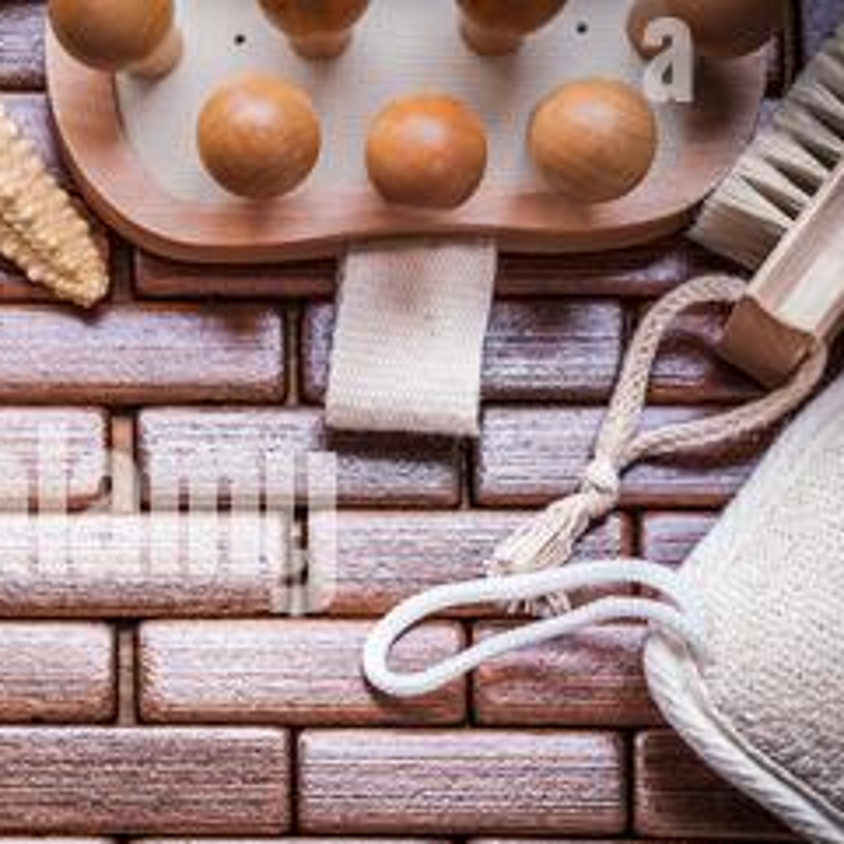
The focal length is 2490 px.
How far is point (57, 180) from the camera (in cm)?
47.5
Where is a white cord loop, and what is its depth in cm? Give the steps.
Pixel: (537, 632)
Opposite edges: (365, 649), (688, 590)
Span in pixels = √((688 - 365)² + (649 - 590)²) = 328 px
True span ≈ 6.0 cm
Distance from the camera = focal length · true span / span in pixels = 2490 · 6.0 / 328 = 45.5 cm
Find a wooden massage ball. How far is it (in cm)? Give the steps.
Pixel: (593, 138)
Opposite edges: (530, 148), (656, 131)
Span in pixels = √((656 - 530)² + (148 - 131)²) = 127 px
True span ≈ 2.3 cm
Distance from the camera = focal length · true span / span in pixels = 2490 · 2.3 / 127 = 45.1 cm
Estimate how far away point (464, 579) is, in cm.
47.2
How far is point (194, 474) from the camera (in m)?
0.473
